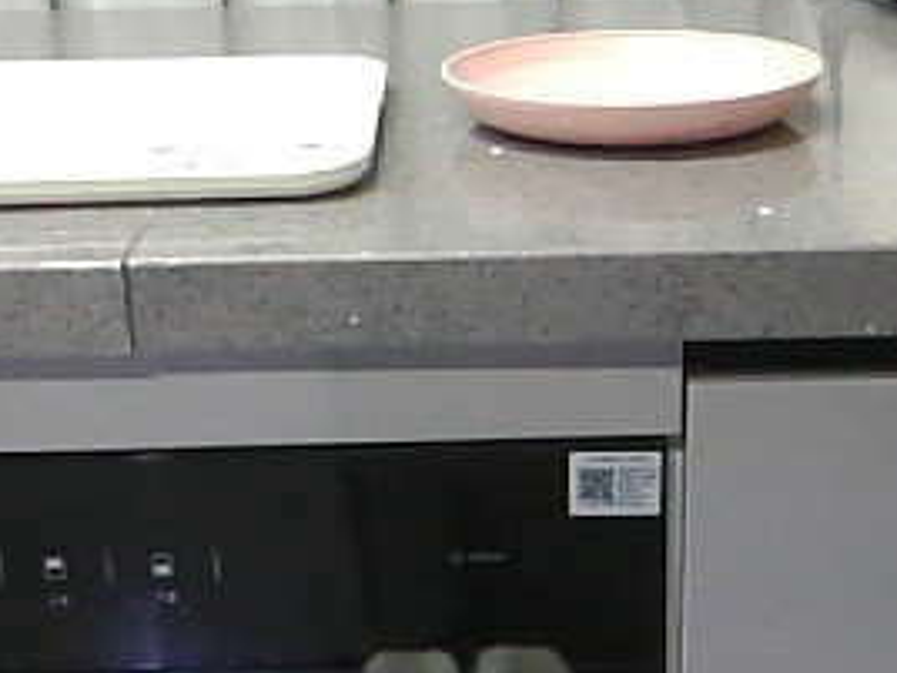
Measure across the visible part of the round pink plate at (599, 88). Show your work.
Actual size ≈ 17.3 cm
Endpoints: (453, 88), (808, 88)
Size in pixels = 808 - 453 = 355 px
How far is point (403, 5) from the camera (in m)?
1.270
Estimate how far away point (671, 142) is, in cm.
80.0
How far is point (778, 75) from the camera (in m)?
0.881
